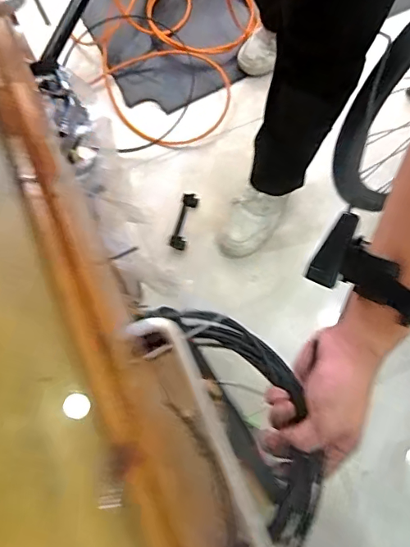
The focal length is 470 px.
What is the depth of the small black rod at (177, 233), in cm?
102.8
